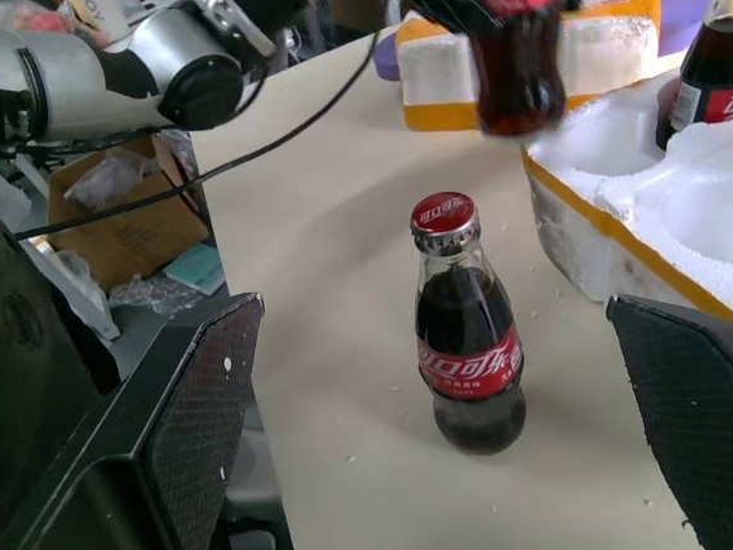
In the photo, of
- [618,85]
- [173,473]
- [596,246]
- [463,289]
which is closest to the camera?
[173,473]

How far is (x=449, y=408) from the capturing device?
270 mm

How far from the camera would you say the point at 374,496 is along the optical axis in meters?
0.303

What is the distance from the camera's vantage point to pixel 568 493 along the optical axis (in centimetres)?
27.6

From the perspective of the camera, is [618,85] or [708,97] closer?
[708,97]

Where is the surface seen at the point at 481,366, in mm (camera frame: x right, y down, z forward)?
(55, 44, 240)

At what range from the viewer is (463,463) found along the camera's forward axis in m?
0.302

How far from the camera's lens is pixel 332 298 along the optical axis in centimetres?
42.4

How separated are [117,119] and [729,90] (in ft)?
1.236

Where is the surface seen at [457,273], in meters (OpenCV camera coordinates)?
(0.039, -0.001, 0.217)

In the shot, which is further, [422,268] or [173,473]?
[422,268]

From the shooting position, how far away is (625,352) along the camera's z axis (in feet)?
0.321

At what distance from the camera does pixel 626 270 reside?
281 millimetres

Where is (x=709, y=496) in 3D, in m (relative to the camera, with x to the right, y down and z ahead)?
(0.050, 0.032, 0.073)

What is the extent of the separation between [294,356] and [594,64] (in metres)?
0.371

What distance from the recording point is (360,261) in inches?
17.52

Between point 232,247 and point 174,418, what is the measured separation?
0.464m

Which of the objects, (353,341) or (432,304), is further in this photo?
(353,341)

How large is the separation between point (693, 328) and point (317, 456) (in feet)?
0.950

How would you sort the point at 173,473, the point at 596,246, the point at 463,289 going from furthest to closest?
the point at 596,246, the point at 463,289, the point at 173,473

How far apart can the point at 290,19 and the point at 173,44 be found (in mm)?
76

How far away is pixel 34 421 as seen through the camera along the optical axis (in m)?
0.226

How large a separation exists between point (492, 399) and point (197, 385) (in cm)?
21.2
